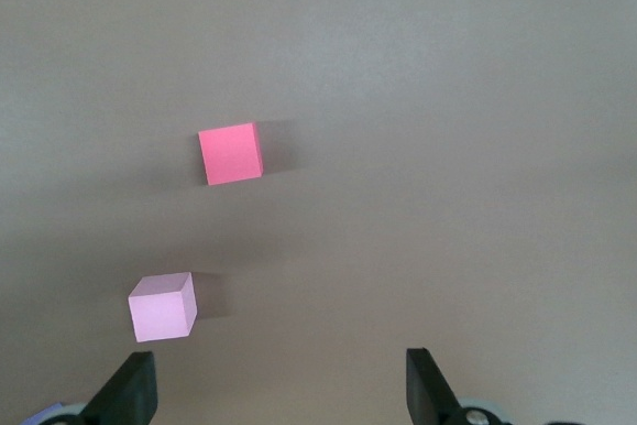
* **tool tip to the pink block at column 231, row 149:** 12.6 inches
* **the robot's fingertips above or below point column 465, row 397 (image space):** above
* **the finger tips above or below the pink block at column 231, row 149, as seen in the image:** below
